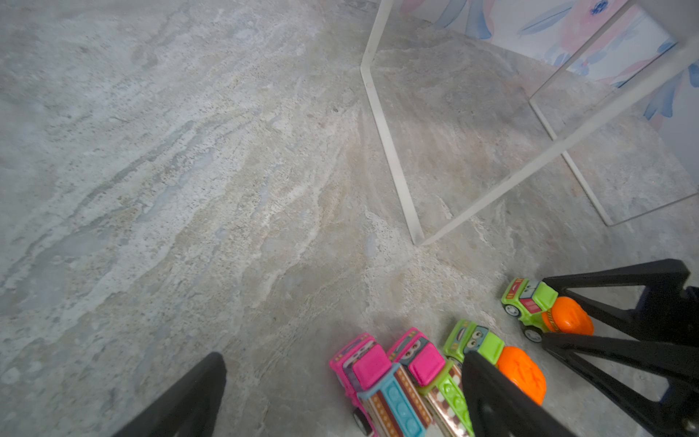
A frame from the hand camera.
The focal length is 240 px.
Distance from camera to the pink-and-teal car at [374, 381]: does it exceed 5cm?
Yes

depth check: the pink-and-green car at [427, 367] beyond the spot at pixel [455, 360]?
No

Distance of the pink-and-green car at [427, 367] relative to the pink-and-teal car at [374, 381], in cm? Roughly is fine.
3

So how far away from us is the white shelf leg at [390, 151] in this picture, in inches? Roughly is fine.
9

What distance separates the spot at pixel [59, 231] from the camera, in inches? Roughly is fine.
5

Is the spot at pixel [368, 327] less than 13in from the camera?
Yes

